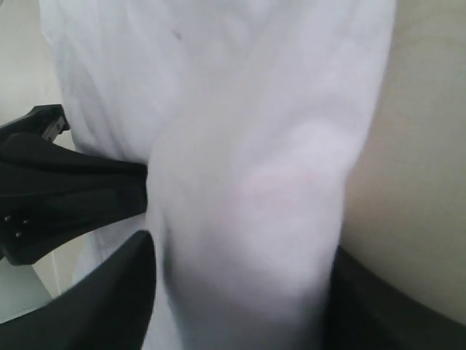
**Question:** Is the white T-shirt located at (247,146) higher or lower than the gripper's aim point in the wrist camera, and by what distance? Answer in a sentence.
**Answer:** The white T-shirt located at (247,146) is 4.1 cm up.

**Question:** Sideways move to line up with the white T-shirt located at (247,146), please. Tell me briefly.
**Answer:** 0.5 cm right, roughly.

